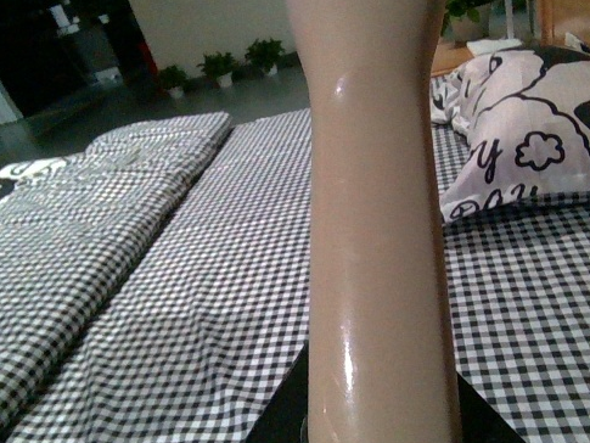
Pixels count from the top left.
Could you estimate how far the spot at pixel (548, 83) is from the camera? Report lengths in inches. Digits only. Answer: 30.4
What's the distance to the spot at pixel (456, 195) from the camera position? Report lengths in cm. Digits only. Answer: 76.6
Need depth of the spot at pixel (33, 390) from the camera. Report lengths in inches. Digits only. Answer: 29.5
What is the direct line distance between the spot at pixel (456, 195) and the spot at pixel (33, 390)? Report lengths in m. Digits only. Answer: 0.726
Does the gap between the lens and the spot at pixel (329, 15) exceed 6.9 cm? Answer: Yes.
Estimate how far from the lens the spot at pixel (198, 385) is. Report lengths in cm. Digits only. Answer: 67.7
